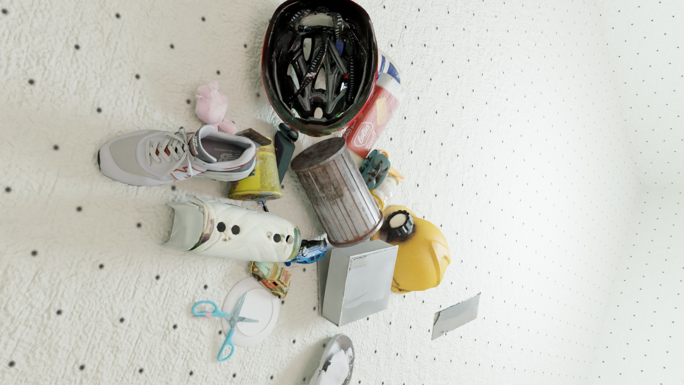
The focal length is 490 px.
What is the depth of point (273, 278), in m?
0.928
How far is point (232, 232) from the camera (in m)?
0.782
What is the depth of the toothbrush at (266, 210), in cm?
97.3
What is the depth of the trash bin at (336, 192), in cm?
102.2
